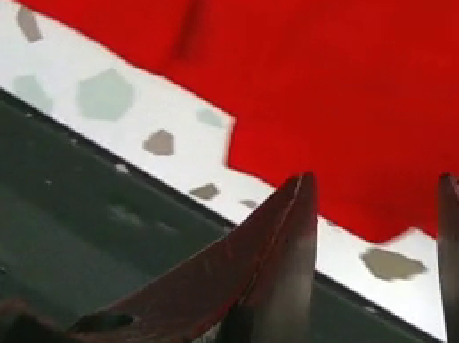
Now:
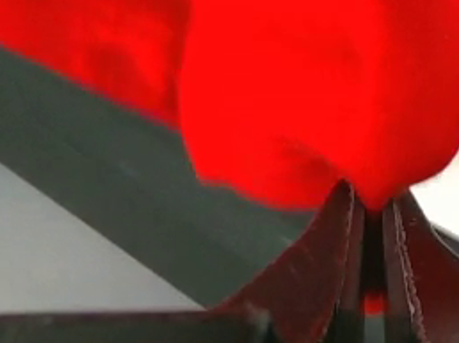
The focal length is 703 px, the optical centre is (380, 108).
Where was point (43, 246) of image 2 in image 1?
out of view
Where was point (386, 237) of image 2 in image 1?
on the gripper
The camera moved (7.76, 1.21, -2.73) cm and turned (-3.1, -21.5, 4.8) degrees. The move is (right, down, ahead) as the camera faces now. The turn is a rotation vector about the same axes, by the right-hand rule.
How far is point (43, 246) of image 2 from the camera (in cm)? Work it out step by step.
Same point in image 1: out of view, so can't triangulate
Estimated depth ≈ 38.0 cm
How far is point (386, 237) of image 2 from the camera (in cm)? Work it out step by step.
Same point in image 1: it moves with the camera, so can't triangulate
Estimated depth ≈ 10.8 cm
